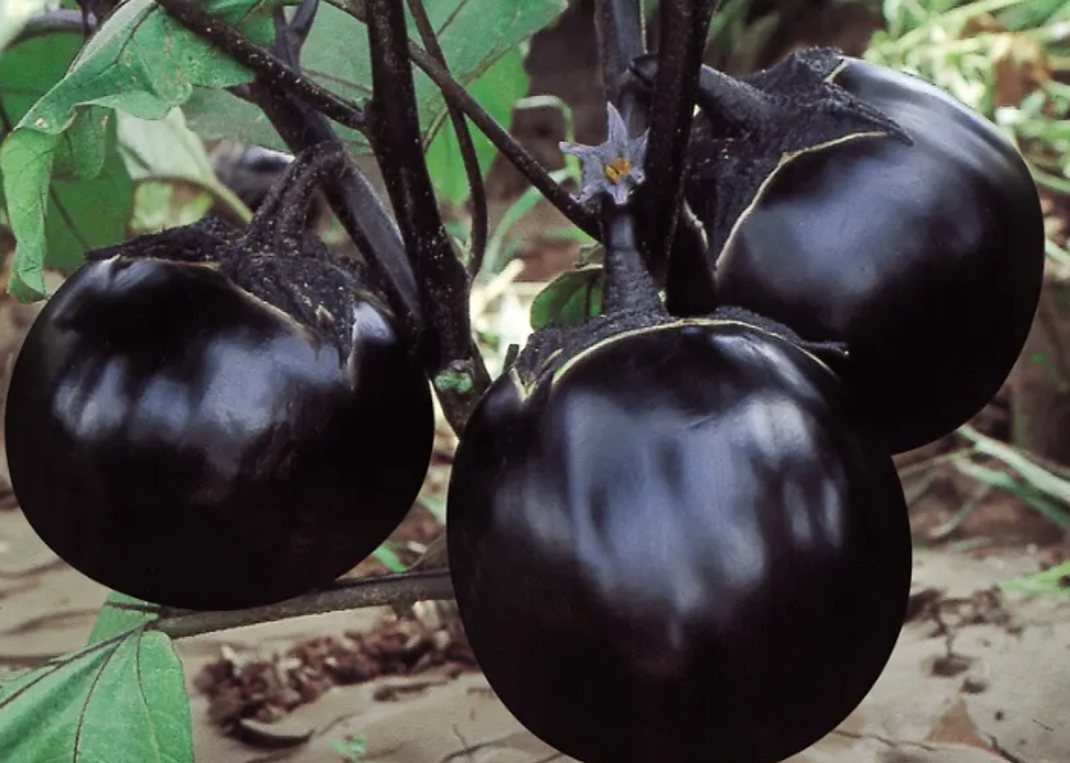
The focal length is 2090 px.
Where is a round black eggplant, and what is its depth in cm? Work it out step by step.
Position in the image: (900, 256)
Edges: (854, 61), (939, 436)
Apparent span = √((939 - 854)² + (436 - 61)²) = 385 px
Actual span ≈ 11.4 cm
Depth = focal length × actual span / apparent span = 2090 × 11.4 / 385 = 61.9 cm
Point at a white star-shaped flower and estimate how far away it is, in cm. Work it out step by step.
Position in the image: (611, 160)
Edges: (592, 197), (620, 113)
Apparent span = √((620 - 592)² + (197 - 113)²) = 89 px
Actual span ≈ 2.6 cm
Depth = focal length × actual span / apparent span = 2090 × 2.6 / 89 = 61.1 cm
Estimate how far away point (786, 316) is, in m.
0.61
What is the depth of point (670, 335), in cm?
56.6
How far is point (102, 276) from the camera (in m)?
0.62
